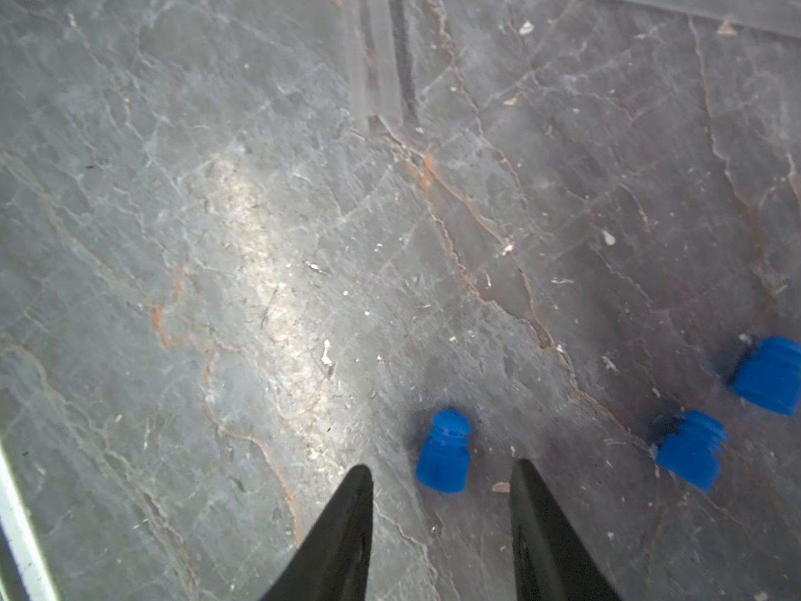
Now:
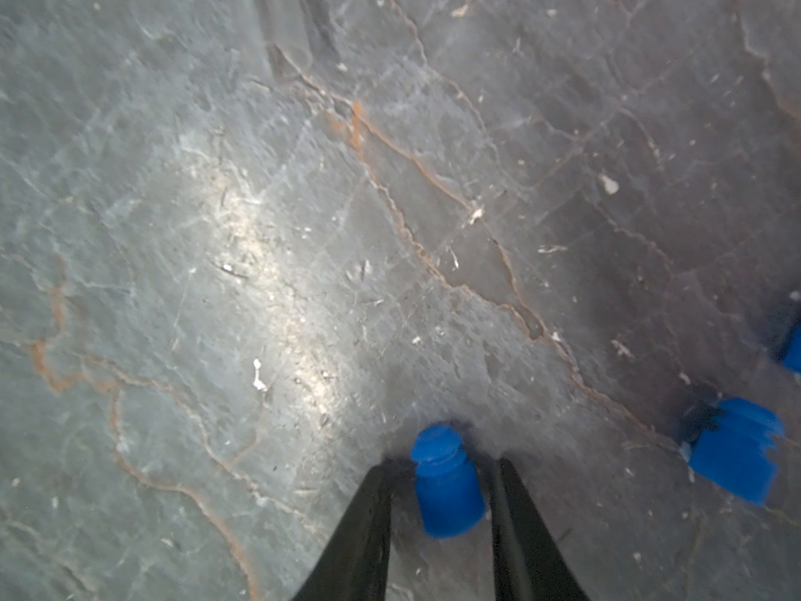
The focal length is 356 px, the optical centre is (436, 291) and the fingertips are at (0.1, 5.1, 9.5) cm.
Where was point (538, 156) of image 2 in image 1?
[558, 211]
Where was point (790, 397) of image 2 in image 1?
[736, 416]
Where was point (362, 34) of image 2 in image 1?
[438, 109]
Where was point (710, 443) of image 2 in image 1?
[673, 446]
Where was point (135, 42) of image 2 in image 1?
[270, 94]
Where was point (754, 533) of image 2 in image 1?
[704, 526]
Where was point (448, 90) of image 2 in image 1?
[496, 156]
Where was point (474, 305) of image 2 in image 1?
[500, 317]
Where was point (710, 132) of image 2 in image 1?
[685, 208]
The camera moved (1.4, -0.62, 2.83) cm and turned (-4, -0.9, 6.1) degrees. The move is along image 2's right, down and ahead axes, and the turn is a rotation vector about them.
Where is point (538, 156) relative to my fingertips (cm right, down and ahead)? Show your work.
Same point in image 1: (558, 211)
Lens distortion: small
Corrected for the turn = (558, 211) rotated by (4, 0.9, -6.1) degrees = (556, 171)
Shift in x = 556 - 538 = 18 px
Pixels from centre = 556 - 436 = 120 px
Depth = (focal length · move right - pixels from centre · move ahead) / shift = (356 · 1.4 - 120 · 2.83) / 18 = (498.4 - 339.6) / 18 = 158.8 / 18 = 8.8 cm
Right of the camera ≈ 2.5 cm
Down from the camera ≈ -3.1 cm
Offset = (right, down, depth) - fingertips = (2.5, -3.1, 8.8) - (0.1, 5.1, 9.5) = (2.4, -8.2, -0.7) cm
Between the fingers? no
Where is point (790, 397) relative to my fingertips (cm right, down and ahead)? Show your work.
Same point in image 1: (736, 416)
Lens distortion: small
Corrected for the turn = (736, 416) rotated by (4, 0.9, -6.1) degrees = (750, 358)
Shift in x = 750 - 790 = -40 px
Pixels from centre = 750 - 436 = 314 px
Depth = (focal length · move right - pixels from centre · move ahead) / shift = (356 · 1.4 - 314 · 2.83) / (-40) = (498.4 - 888.62) / (-40) = -390.22 / (-40) = 9.8 cm
Right of the camera ≈ 9.8 cm
Down from the camera ≈ 2.7 cm
Offset = (right, down, depth) - fingertips = (9.8, 2.7, 9.8) - (0.1, 5.1, 9.5) = (9.7, -2.4, 0.3) cm
Between the fingers? no
